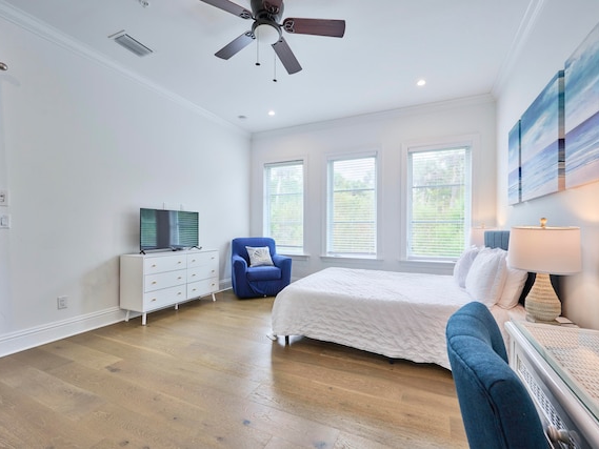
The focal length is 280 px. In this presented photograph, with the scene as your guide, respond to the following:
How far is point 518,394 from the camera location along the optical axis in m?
0.45

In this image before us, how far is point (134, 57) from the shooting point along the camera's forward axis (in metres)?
3.19

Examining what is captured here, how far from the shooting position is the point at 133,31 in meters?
2.74

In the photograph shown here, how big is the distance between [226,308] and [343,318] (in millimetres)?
2020

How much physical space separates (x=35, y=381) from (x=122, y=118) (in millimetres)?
2841

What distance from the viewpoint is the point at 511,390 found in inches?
17.8

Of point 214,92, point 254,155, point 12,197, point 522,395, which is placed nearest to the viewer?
point 522,395

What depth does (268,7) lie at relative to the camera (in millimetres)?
2083

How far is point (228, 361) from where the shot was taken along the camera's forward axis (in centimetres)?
240

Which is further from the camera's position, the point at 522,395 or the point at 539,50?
the point at 539,50

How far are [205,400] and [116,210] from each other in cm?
259

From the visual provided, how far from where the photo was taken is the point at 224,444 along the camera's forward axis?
1.51 meters

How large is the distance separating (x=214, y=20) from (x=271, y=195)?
331cm

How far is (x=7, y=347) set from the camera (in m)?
2.53

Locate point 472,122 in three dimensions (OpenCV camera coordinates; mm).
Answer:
(2502, -1475, 3920)

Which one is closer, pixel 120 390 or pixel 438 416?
pixel 438 416

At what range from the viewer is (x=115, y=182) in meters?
3.42

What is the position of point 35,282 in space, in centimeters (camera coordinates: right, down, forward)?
(-251, 55, 273)

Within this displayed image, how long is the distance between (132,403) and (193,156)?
3481mm

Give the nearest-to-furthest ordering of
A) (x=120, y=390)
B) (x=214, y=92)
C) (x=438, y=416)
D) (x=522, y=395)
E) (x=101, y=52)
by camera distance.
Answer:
(x=522, y=395) → (x=438, y=416) → (x=120, y=390) → (x=101, y=52) → (x=214, y=92)

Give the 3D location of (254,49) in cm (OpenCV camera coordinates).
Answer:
(-47, -184, 293)

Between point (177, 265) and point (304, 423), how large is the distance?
8.79ft
